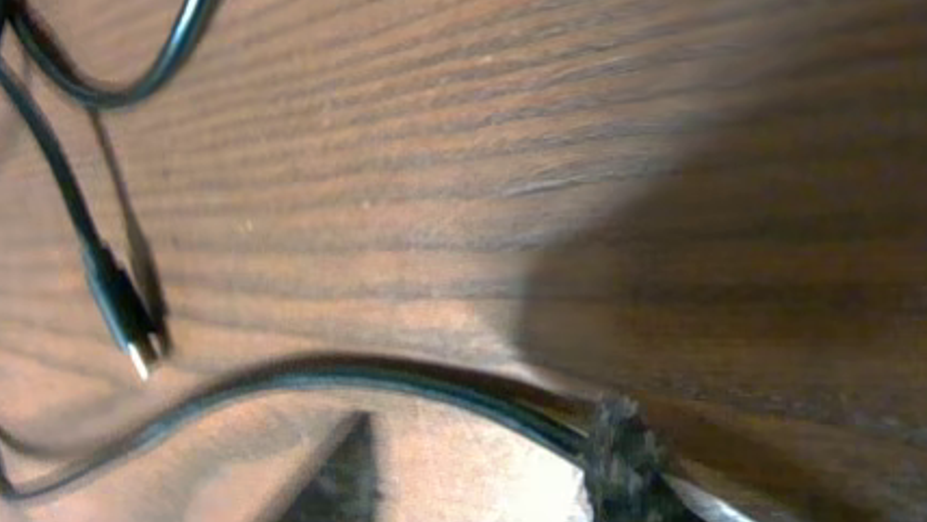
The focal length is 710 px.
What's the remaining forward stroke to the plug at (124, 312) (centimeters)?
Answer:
7.4
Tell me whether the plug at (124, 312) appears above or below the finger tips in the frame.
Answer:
above
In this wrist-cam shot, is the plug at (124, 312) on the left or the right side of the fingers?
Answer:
left
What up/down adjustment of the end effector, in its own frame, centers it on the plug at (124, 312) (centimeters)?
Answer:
2.0 down
